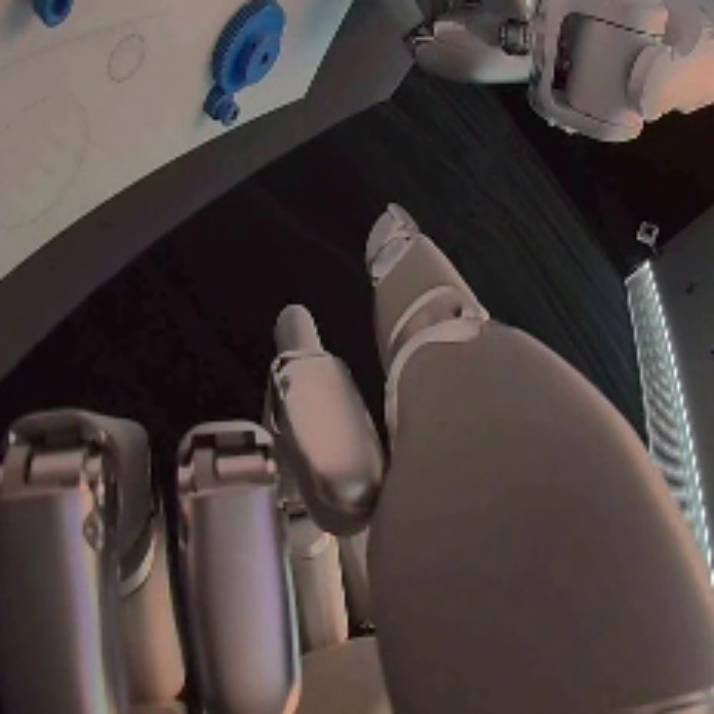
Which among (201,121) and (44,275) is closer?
(44,275)

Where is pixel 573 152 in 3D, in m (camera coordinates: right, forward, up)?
(1.417, 2.412, 1.128)

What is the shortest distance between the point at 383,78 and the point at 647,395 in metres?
1.94

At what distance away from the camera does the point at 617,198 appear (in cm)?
239.2

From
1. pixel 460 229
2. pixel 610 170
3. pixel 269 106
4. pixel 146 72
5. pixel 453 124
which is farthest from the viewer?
pixel 610 170

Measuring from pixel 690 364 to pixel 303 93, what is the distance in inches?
83.01

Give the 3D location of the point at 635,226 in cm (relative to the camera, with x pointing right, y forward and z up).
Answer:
(189.4, 239.9, 76.1)

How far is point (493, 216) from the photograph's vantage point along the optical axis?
5.449 feet

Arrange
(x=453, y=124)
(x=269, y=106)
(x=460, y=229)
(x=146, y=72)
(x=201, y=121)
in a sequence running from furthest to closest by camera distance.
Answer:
(x=453, y=124) > (x=460, y=229) > (x=269, y=106) > (x=201, y=121) > (x=146, y=72)

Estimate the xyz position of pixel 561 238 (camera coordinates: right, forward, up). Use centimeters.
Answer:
(113.3, 211.0, 55.0)

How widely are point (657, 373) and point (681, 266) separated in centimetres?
73.5

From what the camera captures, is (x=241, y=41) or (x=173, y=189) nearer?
(x=241, y=41)

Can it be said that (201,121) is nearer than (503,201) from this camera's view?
Yes

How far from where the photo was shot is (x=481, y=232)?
154.4 centimetres

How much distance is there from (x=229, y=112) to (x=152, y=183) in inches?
3.04

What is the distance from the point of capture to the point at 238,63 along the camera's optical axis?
0.818ft

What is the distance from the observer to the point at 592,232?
8.372 ft

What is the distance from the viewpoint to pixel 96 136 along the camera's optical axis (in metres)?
0.20

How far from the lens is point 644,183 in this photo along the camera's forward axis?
226.0 centimetres

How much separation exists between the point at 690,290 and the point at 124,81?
2.65m

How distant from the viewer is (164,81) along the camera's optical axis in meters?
0.22

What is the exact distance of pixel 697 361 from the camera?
1596 millimetres

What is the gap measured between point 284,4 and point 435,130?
1520 mm
